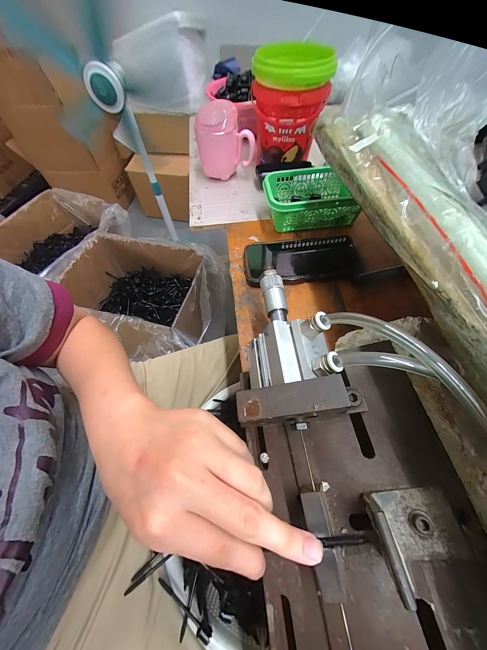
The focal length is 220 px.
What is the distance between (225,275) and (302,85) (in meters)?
0.459

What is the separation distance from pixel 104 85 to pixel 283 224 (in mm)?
760

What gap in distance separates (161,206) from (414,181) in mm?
1171

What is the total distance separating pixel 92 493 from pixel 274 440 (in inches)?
9.36

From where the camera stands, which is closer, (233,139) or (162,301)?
(233,139)

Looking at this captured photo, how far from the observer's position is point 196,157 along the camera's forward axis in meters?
0.505

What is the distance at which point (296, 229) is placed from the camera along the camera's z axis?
36.1cm

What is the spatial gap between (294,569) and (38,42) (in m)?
1.298

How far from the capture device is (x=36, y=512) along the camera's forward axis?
0.542ft

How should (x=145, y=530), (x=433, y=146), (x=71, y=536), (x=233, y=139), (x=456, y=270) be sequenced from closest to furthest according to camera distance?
(x=145, y=530), (x=456, y=270), (x=433, y=146), (x=71, y=536), (x=233, y=139)

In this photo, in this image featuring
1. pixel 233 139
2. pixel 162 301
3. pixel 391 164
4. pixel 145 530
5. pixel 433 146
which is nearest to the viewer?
pixel 145 530

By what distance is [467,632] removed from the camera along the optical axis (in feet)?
0.392

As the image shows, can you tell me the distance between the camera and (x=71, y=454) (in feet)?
0.776

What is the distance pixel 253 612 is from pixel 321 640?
23.1 cm

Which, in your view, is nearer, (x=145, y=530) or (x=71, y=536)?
(x=145, y=530)

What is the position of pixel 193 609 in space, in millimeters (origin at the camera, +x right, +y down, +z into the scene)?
(-65, 367, 278)

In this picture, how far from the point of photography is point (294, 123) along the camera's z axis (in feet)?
1.230

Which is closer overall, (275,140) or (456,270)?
(456,270)

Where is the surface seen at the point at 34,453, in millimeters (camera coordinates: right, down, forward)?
(-171, 105, 176)

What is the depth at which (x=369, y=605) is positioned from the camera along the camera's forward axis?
0.136 meters

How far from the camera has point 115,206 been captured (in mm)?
883

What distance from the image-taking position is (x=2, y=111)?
3.822 ft

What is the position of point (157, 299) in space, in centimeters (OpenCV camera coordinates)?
(-31.9, -9.5, 80.2)
